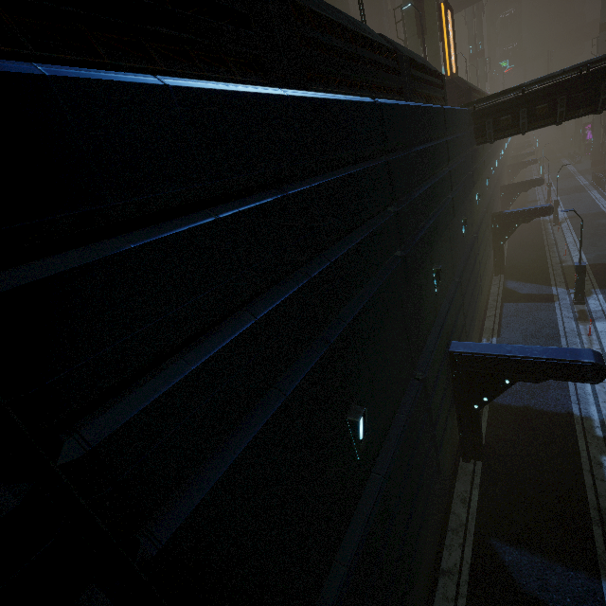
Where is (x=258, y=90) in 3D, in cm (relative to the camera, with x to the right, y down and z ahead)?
(-42, -204, 291)

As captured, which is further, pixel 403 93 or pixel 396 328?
pixel 403 93

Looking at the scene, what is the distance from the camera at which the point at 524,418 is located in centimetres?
1221

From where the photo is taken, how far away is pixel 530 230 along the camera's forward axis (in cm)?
3133

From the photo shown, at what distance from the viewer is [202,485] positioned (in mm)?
2369

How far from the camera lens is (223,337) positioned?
2549 millimetres

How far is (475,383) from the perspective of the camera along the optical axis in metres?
9.57

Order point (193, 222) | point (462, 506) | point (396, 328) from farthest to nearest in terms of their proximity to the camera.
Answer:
1. point (462, 506)
2. point (396, 328)
3. point (193, 222)

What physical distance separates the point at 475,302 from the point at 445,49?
53.0 ft

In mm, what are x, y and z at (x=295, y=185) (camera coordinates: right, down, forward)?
(-80, -1329, 3416)

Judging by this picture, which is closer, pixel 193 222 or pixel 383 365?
pixel 193 222

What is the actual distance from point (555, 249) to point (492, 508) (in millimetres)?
24805

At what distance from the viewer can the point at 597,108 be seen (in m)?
12.8

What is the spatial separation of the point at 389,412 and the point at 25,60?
21.5 feet

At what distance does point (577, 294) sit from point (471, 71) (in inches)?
2077

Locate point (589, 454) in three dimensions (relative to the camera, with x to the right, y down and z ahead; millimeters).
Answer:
(9771, 5152, 10336)

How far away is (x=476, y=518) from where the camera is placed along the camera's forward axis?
955 centimetres

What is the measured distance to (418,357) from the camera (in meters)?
7.78

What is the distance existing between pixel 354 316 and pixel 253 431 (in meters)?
2.25

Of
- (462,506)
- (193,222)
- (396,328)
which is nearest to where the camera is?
(193,222)

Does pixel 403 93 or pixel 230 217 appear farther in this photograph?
pixel 403 93

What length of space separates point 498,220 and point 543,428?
16.3 metres

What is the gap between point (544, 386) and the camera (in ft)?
43.8
